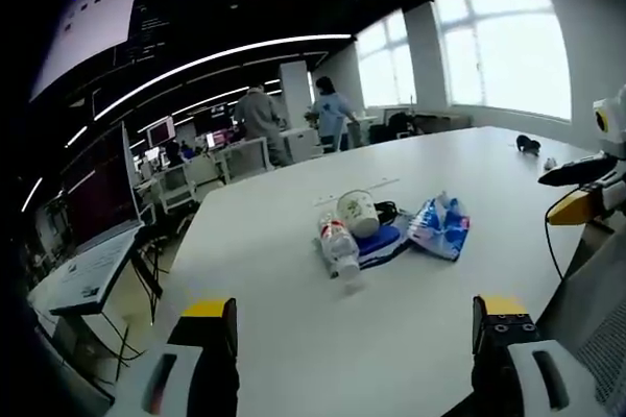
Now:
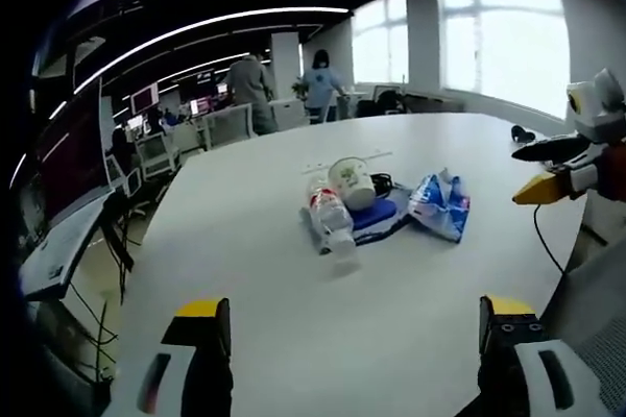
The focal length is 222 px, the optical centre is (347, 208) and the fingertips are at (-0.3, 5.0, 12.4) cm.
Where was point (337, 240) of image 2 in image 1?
[343, 265]
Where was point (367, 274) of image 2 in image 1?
[372, 295]
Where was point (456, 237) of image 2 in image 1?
[453, 256]
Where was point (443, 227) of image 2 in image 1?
[441, 248]
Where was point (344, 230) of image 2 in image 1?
[350, 257]
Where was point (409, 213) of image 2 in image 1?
[409, 237]
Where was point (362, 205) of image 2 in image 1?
[367, 233]
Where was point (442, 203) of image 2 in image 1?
[438, 226]
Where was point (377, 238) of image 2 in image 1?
[381, 261]
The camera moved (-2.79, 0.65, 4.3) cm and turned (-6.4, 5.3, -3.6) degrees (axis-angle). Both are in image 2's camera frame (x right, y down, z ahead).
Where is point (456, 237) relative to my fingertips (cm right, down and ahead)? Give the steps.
Match in image 1: (453, 256)
Lens distortion: small
With the camera's turn undone = (453, 256) rotated by (6.4, -5.3, 3.6) degrees = (425, 235)
Parallax in x = 425 - 456 = -31 px
Pixels from centre = 425 - 347 = 78 px
Depth = (focal length · move right - pixels from centre · move ahead) / parallax = (222 · (-2.79) - 78 · 4.3) / (-31) = (-619.38 - 335.4) / (-31) = -954.78 / (-31) = 30.8 cm
Right of the camera ≈ 16.6 cm
Down from the camera ≈ 4.4 cm
Offset = (right, down, depth) - fingertips = (16.6, 4.4, 30.8) - (-0.3, 5.0, 12.4) = (16.9, -0.6, 18.4) cm
If I closed now, would that point be between the fingertips? no
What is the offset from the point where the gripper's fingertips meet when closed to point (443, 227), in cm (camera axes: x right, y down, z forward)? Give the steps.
Match in image 1: (441, 248)
Lens distortion: small
With the camera's turn undone = (441, 248) rotated by (6.4, -5.3, 3.6) degrees = (415, 227)
Parallax in x = 415 - 443 = -28 px
Pixels from centre = 415 - 347 = 68 px
Depth = (focal length · move right - pixels from centre · move ahead) / parallax = (222 · (-2.79) - 68 · 4.3) / (-28) = (-619.38 - 292.4) / (-28) = -911.78 / (-28) = 32.6 cm
Right of the camera ≈ 15.1 cm
Down from the camera ≈ 3.0 cm
Offset = (right, down, depth) - fingertips = (15.1, 3.0, 32.6) - (-0.3, 5.0, 12.4) = (15.4, -2.0, 20.2) cm
If I closed now, would that point be between the fingertips? no
